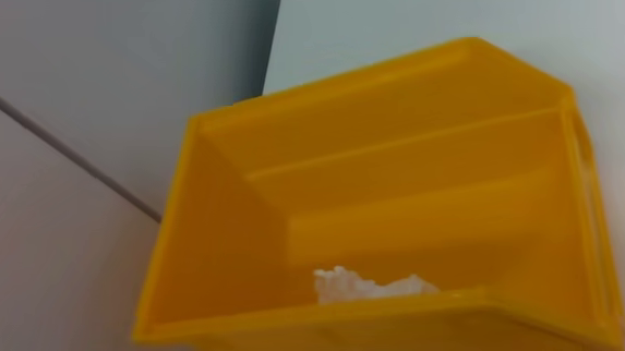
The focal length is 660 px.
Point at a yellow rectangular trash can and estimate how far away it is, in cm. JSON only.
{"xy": [437, 162], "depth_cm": 40.0}
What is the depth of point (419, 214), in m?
0.425
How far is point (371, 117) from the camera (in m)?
0.377
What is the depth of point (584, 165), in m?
0.340
